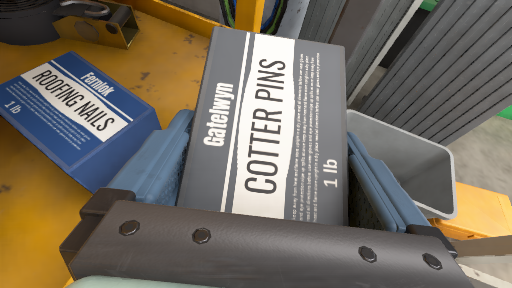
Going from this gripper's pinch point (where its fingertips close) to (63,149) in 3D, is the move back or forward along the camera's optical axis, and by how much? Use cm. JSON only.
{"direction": "forward", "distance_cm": 3.2}

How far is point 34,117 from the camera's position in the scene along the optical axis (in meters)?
0.197

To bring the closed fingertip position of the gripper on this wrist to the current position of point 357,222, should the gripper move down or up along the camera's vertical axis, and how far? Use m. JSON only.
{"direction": "down", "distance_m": 0.040}

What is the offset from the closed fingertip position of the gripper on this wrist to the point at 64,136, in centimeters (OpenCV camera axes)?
(-16.2, -0.3, 3.8)

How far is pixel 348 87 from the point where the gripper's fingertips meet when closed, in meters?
1.474

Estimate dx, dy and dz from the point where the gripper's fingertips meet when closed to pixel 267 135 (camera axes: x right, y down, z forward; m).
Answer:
(0.000, -0.002, -0.029)

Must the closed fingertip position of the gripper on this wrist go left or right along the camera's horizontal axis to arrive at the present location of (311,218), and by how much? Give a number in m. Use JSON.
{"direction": "right", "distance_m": 0.020}

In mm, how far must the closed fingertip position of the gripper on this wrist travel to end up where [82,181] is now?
159

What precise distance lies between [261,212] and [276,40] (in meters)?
0.103

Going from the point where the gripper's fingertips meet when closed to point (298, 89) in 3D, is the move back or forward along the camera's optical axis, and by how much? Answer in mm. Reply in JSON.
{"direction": "back", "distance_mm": 18}

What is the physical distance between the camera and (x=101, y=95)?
0.714 feet

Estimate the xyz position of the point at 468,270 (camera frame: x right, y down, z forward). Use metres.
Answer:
(0.641, 0.382, 0.709)

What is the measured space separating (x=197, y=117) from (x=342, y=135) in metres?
0.079

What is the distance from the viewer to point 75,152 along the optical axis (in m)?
0.185

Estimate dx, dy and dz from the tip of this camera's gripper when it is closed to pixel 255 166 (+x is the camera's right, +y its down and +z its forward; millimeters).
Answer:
(-7, 14, -35)

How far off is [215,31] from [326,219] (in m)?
0.124

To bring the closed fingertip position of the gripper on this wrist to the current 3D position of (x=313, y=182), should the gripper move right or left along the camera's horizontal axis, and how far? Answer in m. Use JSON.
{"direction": "right", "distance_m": 0.022}

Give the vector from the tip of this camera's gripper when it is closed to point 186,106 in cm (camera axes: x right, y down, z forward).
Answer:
(-9.9, -4.7, 15.9)

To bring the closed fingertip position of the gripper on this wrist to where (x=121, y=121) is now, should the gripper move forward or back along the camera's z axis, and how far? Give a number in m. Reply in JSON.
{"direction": "forward", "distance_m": 0.052}

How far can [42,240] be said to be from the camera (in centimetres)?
21.1
